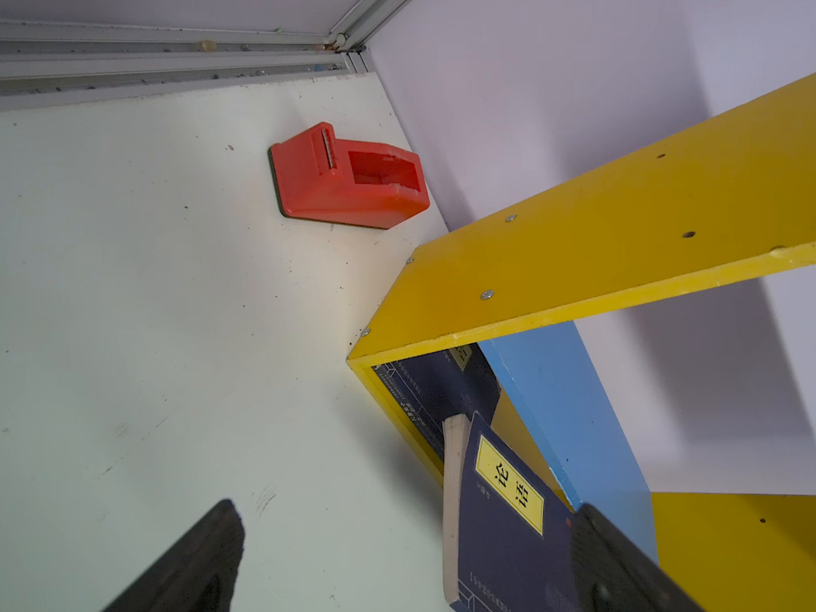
The side offset from the fingertips to the dark navy book at (510, 590) works out to 7.5cm to the right.
To face the red tape dispenser at (340, 180) head-on, the hand should translate 5.4cm to the left and 2.7cm up.
The gripper's remaining advance to be level with the dark navy book at (510, 590) is 9.3cm.
